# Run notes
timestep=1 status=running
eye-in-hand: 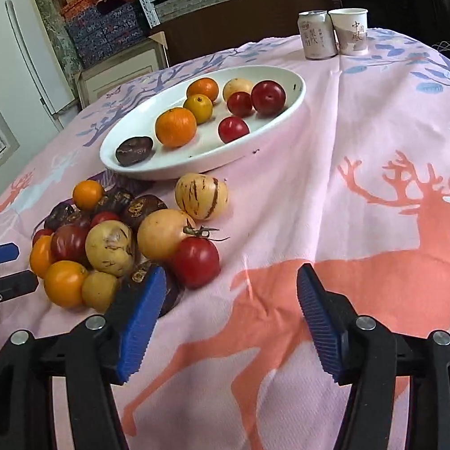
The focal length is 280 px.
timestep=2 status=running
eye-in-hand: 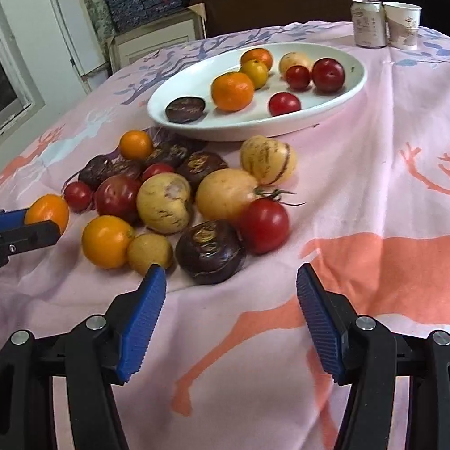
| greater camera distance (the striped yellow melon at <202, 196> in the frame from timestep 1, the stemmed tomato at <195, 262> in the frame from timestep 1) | the striped yellow melon |
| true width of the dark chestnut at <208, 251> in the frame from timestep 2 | 3.7 cm |
